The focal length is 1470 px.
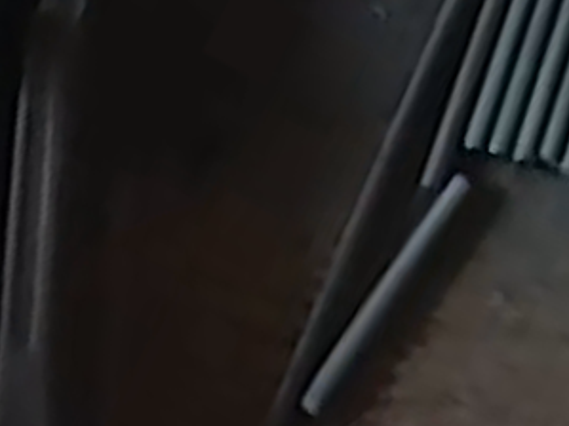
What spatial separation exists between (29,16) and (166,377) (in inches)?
7.02

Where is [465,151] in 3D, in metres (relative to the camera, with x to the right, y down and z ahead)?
(0.087, -0.030, 0.711)

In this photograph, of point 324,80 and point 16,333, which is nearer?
point 16,333

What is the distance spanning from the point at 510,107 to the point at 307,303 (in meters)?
0.140

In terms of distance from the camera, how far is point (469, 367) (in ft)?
2.228

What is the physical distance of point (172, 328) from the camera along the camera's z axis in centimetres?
68.6

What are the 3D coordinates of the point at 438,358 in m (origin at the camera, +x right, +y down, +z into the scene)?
(0.071, 0.067, 0.680)

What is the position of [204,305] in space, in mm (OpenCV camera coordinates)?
(-38, 43, 692)

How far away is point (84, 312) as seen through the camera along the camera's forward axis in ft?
2.252

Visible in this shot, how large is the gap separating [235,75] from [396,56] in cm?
8.3

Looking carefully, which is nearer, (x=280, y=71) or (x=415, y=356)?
(x=415, y=356)

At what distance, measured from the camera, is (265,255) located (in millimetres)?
704

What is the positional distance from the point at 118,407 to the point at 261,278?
90mm

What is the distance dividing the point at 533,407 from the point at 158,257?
189 millimetres

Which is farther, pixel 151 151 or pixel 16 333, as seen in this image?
pixel 151 151

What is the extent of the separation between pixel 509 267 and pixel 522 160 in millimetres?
54

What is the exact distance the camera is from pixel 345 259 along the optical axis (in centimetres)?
69.4

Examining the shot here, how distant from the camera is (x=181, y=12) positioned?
0.741 m

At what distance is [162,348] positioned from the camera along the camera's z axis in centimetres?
68.2

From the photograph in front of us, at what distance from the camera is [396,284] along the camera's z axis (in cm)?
69.1

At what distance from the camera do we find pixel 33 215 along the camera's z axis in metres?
0.645
